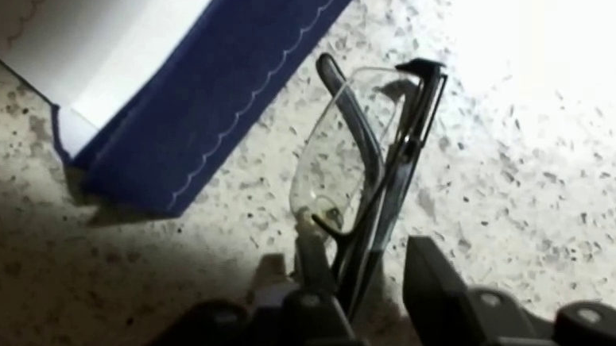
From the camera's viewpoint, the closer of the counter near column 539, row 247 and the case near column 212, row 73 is the case.
